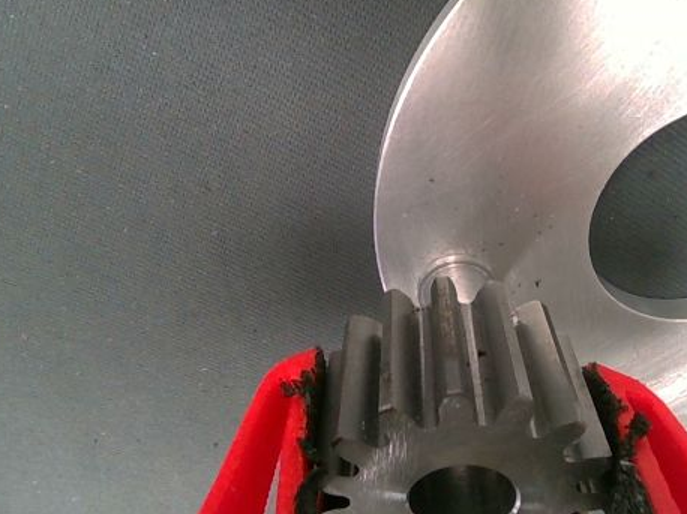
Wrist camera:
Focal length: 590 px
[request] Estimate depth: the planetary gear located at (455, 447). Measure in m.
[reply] ~0.075 m
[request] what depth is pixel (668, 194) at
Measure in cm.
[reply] ~11.3 cm
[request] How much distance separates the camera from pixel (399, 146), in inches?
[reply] ~4.1 in
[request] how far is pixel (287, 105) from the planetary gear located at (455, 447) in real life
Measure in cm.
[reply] ~6.7 cm
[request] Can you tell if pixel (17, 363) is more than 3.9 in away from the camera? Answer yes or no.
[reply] Yes
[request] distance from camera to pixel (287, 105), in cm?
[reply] ~10.9 cm
